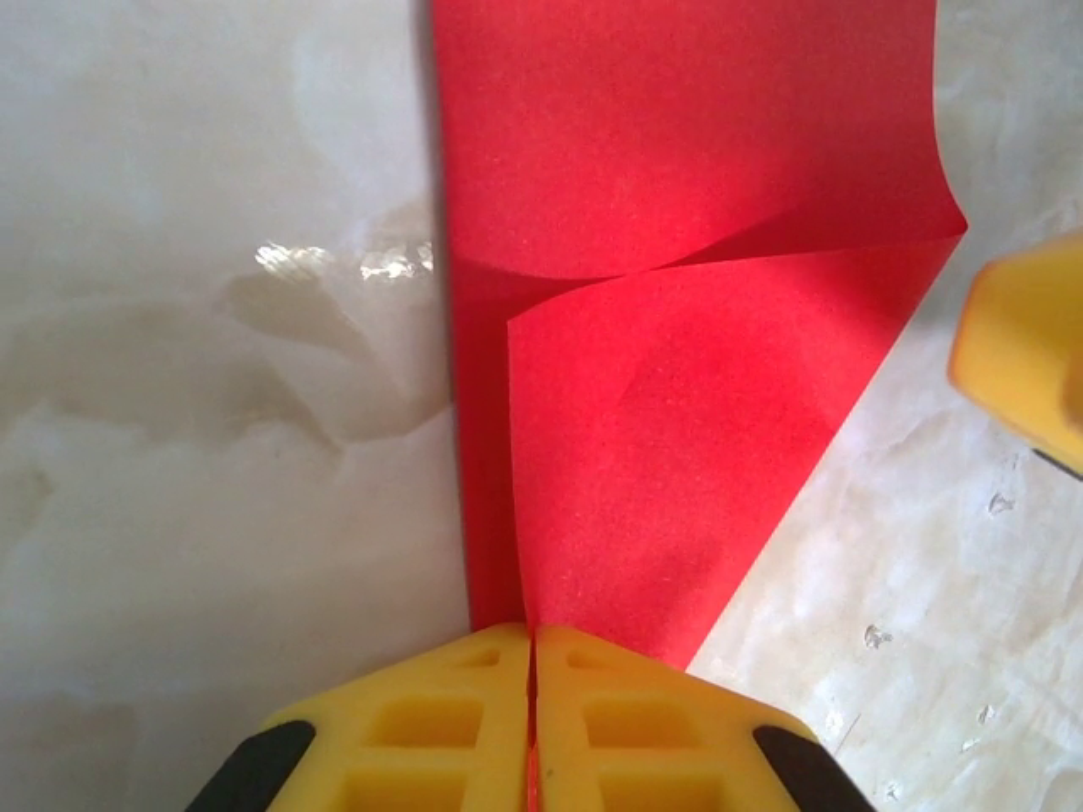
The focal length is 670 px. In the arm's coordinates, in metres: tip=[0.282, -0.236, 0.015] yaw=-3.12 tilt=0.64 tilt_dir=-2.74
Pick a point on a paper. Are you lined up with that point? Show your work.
Paper: pixel (677, 423)
Where the gripper would land if lowered straight down: (528, 647)
Error right in the picture: about 0.025 m
Error up in the picture: about 0.029 m
Picture right, in the arm's axes = (cos(yaw), sin(yaw)) = (cos(-3.12), sin(-3.12)) = (-1.000, -0.022)
Picture up, in the arm's axes = (-sin(yaw), cos(yaw)) = (0.022, -1.000)
Move = error right * picture right + error up * picture up = 0.025 * (-1.000, -0.022) + 0.029 * (0.022, -1.000) = (-0.024, -0.030) m
Target = tip + move = (0.282, -0.236) + (-0.024, -0.030) = (0.258, -0.266) m
Length of the move = sqrt((-0.024)^2 + (-0.030)^2) = 0.038 m
Lined up (within 0.02 m)? 0.038 >= 0.02, so no
